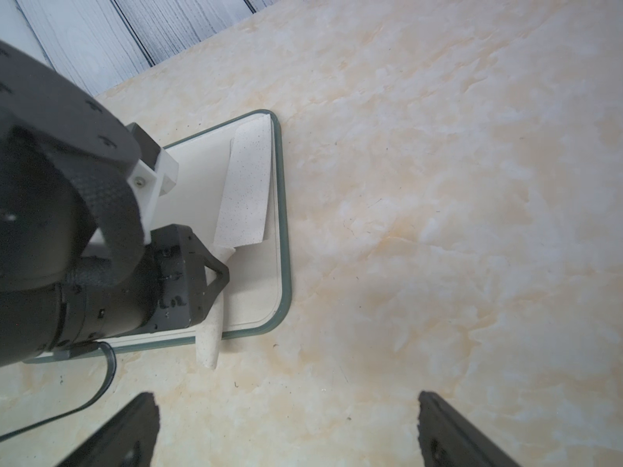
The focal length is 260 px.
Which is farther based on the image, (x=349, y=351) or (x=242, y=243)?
(x=242, y=243)

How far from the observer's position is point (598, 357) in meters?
0.19

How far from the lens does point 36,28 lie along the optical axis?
18.49 inches

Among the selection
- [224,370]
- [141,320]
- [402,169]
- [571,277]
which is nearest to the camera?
[141,320]

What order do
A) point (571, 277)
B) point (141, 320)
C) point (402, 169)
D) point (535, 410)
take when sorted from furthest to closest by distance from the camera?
point (402, 169), point (571, 277), point (535, 410), point (141, 320)

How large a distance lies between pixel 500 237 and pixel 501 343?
0.08m

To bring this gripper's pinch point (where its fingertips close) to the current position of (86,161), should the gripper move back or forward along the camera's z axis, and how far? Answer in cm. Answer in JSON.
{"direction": "back", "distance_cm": 1.8}

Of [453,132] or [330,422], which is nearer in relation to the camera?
[330,422]

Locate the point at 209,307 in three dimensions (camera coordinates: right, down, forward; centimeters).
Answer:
(-7.7, 5.2, 19.0)

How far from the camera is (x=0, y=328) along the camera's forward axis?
9.2 cm

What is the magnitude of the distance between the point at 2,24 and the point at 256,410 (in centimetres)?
78.4

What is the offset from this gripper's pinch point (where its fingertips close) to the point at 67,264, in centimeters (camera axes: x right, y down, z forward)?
(-9.0, -4.2, 0.2)

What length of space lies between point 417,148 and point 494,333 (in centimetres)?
16.6

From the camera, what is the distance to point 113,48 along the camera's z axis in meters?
0.51

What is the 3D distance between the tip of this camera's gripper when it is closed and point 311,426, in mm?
148

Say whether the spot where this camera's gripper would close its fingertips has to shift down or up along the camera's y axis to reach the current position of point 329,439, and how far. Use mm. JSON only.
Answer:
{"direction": "down", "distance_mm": 97}

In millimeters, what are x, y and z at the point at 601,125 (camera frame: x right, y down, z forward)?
(238, -83, 239)

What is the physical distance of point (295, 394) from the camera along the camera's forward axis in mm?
219

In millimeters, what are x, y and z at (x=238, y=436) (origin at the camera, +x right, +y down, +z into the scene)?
(-63, 163, 218)

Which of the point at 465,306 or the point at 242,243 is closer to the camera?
the point at 465,306

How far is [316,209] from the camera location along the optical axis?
0.906ft

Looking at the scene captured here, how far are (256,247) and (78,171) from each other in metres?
0.20

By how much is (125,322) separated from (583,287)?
12.18 inches

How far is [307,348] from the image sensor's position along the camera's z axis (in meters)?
0.23

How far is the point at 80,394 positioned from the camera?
26.6cm

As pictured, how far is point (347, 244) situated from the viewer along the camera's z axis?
0.836 ft

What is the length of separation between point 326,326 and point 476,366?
4.44 inches
